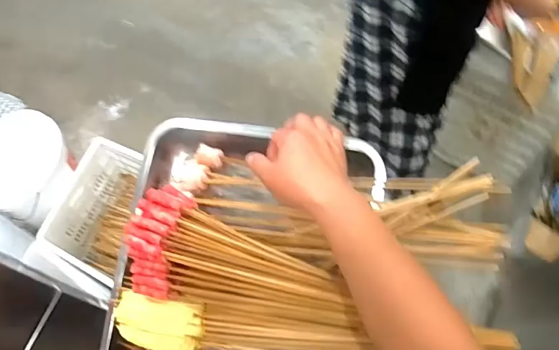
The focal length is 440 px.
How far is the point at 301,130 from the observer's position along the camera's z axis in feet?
1.503

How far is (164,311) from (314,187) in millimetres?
206

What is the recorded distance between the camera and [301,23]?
1820mm

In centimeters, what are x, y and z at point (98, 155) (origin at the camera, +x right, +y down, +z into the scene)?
(-56.0, -6.8, 129.5)

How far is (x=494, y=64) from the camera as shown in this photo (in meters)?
1.169

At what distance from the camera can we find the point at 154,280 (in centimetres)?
43.5

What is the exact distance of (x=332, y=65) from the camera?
5.530 ft

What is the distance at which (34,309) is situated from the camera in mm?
506

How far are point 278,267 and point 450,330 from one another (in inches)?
7.24

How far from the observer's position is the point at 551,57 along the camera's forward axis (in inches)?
39.96

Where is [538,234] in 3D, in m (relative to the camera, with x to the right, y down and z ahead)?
(0.716, 0.148, 1.064)

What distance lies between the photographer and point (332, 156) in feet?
1.449

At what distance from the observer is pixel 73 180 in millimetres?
1243

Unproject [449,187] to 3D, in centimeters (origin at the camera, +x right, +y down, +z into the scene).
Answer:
(17.6, 1.1, 43.5)
